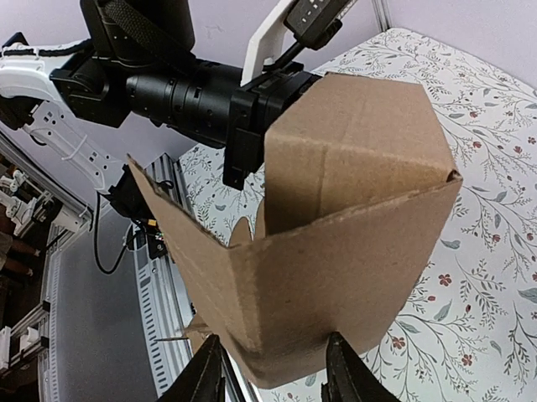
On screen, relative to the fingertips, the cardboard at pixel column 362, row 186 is higher.
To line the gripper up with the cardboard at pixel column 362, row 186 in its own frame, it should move 2.6 centimeters to the right and 5.7 centimeters up.
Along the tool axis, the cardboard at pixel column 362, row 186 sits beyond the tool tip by 1.1 centimeters.
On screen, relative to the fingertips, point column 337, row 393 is lower.
